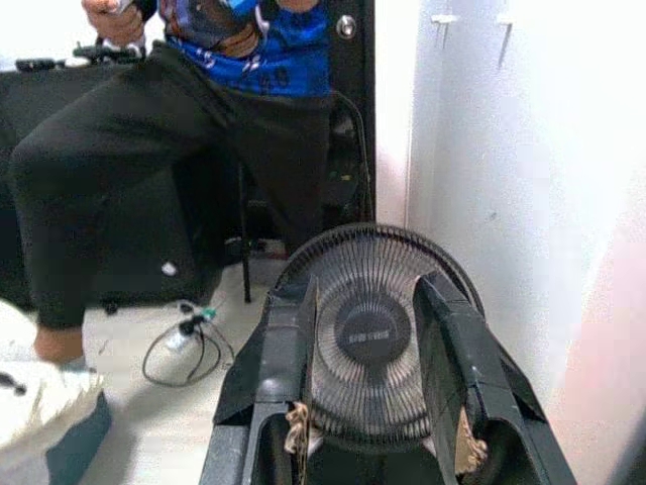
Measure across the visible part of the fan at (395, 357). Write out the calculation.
True size ≈ 32.6 cm
Endpoints: (360, 224), (418, 443)
Apparent size = sqrt((418 - 360)^2 + (443 - 224)^2) = 227 px
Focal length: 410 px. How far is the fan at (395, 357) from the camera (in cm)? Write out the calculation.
Distance = focal length * true size / apparent size = 410 * 32.6 / 227 = 58.9 cm
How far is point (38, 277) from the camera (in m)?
0.699
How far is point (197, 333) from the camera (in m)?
1.290
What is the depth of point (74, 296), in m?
0.731
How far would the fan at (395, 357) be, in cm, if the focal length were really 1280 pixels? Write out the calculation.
Distance = focal length * true size / apparent size = 1280 * 32.6 / 227 = 183.8 cm
